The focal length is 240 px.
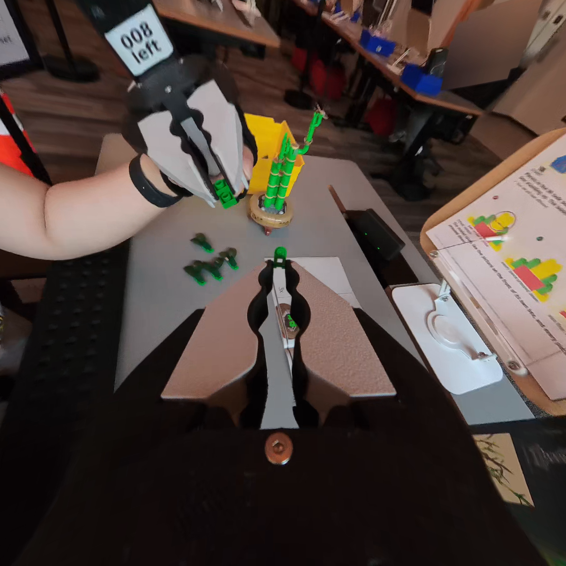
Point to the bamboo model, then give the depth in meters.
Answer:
(280, 183), 0.469 meters

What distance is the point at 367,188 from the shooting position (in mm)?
773

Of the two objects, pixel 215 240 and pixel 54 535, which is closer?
pixel 54 535

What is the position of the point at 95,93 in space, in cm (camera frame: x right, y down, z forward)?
(-157.4, -159.3, 199.2)

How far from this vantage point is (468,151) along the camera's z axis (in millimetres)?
3634

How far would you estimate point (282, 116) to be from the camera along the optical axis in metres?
2.691

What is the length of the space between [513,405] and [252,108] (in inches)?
123.03

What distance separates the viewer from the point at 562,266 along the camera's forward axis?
302mm

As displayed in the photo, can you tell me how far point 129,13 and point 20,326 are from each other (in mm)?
424

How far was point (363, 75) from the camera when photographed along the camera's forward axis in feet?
8.782

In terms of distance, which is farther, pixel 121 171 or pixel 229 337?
pixel 121 171

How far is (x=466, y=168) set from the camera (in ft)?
10.474

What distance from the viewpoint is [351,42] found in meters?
2.318

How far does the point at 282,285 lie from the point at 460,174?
144.53 inches

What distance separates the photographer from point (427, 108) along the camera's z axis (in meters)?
1.907

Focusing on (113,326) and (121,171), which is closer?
(121,171)

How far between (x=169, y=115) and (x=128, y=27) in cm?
7.5

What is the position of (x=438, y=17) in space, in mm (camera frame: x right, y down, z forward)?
(2806, -4787, 4277)
